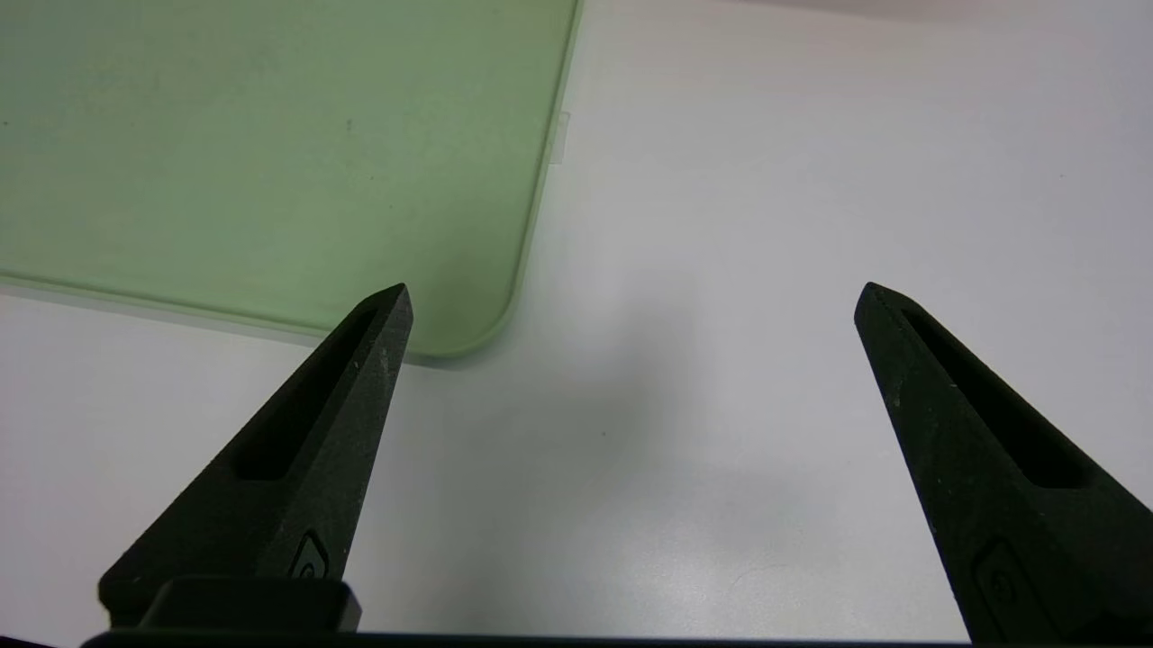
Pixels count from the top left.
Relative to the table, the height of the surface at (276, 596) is 0.20 metres.
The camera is 0.26 metres above the table.
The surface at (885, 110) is 0.00 metres above the table.
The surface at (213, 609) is 0.20 metres above the table.
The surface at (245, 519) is 0.19 metres above the table.
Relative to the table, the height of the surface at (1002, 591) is 0.18 metres.
